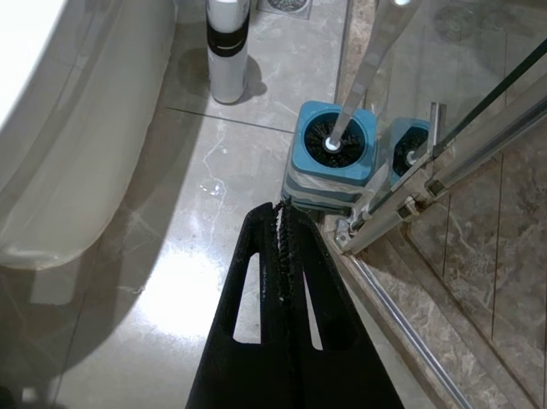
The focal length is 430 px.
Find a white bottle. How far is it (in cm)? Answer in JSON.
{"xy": [222, 90], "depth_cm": 70.7}
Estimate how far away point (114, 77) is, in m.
0.553
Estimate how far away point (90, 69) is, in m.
0.414
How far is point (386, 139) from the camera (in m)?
0.502
